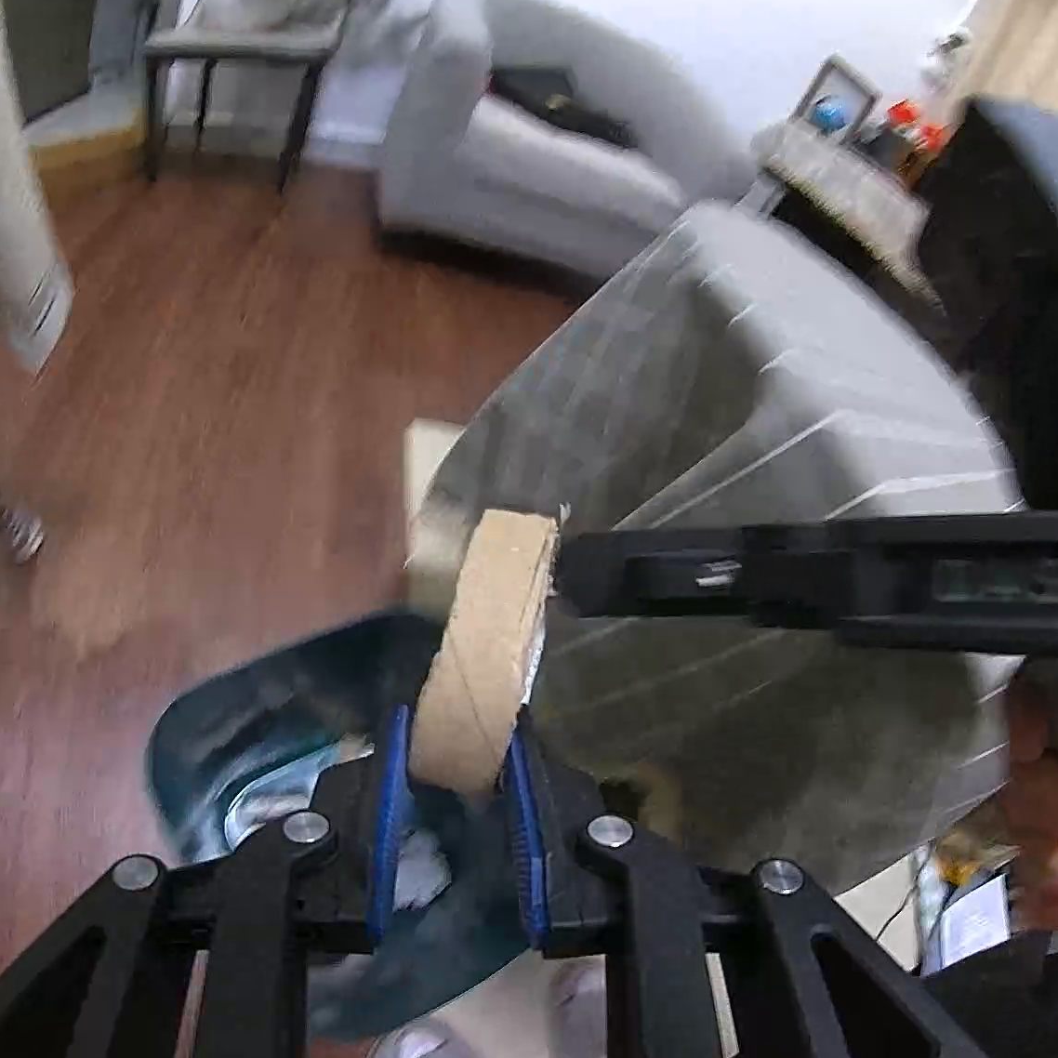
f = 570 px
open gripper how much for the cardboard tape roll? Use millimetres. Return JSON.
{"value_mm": 19}
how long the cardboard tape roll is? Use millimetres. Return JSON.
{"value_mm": 62}
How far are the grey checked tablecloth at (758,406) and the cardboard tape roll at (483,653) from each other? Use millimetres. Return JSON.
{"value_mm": 166}
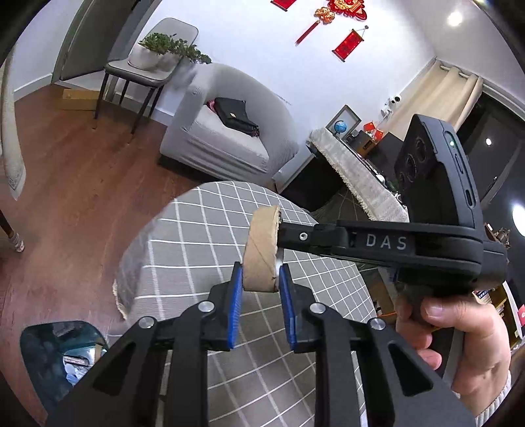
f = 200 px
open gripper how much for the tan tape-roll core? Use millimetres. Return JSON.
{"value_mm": 18}
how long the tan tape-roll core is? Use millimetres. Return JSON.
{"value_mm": 55}
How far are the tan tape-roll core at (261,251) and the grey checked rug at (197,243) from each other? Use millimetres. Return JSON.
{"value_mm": 151}
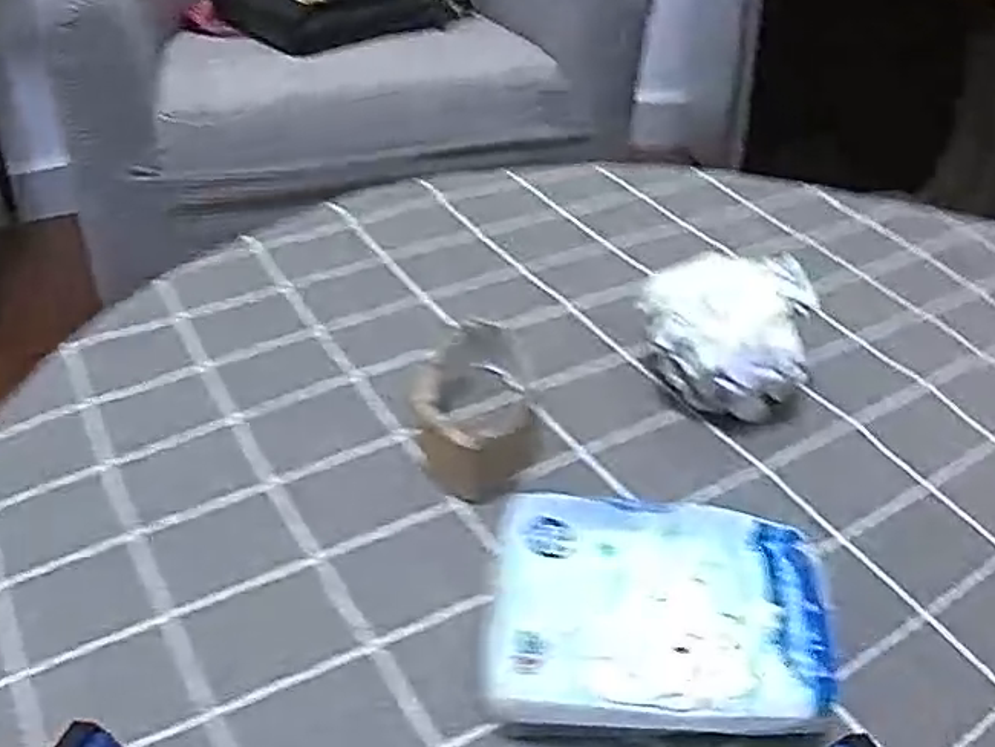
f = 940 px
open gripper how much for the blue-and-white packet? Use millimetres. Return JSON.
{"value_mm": 76}
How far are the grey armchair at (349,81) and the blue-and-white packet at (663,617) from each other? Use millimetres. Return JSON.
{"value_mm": 951}
